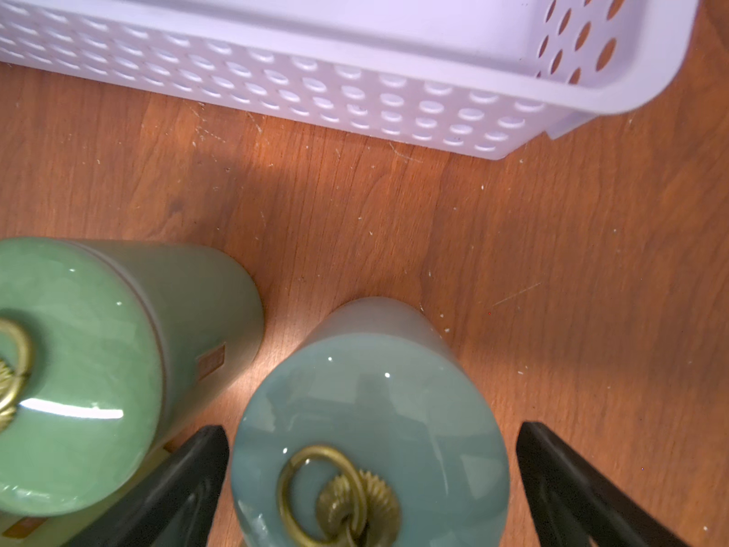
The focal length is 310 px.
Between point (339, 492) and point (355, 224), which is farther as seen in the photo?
point (355, 224)

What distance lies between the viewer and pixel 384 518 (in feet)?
0.243

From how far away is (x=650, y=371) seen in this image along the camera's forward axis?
0.156 metres

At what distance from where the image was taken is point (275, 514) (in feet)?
0.271

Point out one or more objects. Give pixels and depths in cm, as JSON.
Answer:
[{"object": "blue-grey canister", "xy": [367, 403], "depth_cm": 7.9}]

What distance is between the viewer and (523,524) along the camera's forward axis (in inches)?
6.59

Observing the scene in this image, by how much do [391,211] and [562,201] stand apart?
0.089 m

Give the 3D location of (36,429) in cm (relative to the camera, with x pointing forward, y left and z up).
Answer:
(8.8, 9.0, -4.0)

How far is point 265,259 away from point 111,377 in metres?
0.089

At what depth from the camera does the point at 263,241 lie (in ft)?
0.554

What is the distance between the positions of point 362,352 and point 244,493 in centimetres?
4.8

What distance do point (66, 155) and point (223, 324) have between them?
13.9 cm

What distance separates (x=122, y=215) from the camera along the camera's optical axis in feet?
0.570

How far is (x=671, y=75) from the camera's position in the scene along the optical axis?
0.244ft

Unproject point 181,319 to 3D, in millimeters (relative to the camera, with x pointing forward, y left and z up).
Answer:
(107, 62, -15)

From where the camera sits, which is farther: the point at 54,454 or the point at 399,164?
the point at 399,164

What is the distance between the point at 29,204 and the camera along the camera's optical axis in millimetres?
177

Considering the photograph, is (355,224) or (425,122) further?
(355,224)
